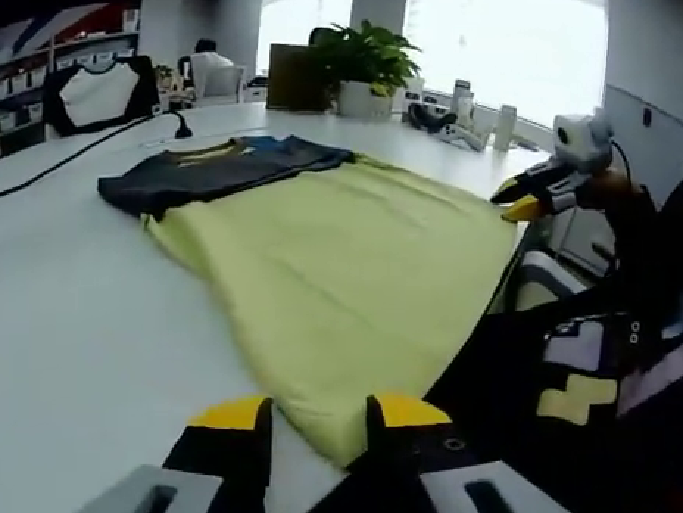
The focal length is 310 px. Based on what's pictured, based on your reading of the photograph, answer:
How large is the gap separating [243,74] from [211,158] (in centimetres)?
260.6

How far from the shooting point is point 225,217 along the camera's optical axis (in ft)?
0.823

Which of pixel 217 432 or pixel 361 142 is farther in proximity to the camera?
pixel 361 142

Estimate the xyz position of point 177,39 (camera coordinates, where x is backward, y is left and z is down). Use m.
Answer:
(-3.555, 2.584, -3.545)

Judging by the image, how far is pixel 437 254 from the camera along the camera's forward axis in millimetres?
242

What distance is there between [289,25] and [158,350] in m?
4.207

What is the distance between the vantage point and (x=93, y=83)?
2.356 ft

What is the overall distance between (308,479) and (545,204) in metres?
0.379

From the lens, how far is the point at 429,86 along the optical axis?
2.340 metres

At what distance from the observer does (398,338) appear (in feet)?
0.522

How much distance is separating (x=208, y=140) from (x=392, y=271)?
471 mm

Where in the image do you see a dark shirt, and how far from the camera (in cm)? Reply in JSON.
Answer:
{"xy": [217, 170], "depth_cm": 34.3}

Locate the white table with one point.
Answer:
[49, 336]

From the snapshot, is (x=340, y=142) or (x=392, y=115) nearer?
(x=340, y=142)

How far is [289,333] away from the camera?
150 mm

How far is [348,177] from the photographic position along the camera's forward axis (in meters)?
0.376

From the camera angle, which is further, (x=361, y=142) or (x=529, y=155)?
(x=529, y=155)

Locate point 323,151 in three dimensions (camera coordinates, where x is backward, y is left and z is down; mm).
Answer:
(-447, 26, -159)

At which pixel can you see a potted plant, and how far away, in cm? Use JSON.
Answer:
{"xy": [358, 64], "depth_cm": 88.5}

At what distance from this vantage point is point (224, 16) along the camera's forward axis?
372.7 centimetres
